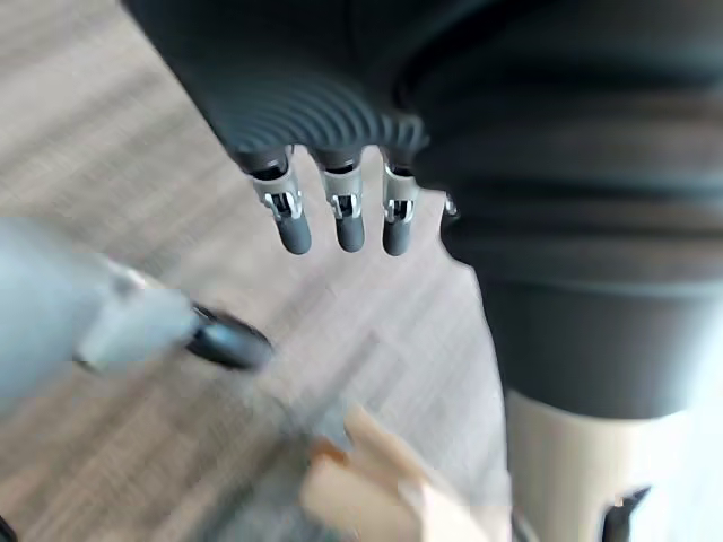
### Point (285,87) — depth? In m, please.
Its depth is about 0.068 m.

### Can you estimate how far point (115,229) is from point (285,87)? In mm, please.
Approximately 521 mm.

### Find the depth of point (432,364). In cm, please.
About 63.1 cm from the camera.

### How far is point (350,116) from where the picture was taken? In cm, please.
7.3 cm or so.

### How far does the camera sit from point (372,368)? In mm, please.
Roughly 588 mm.

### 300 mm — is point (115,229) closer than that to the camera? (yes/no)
No.

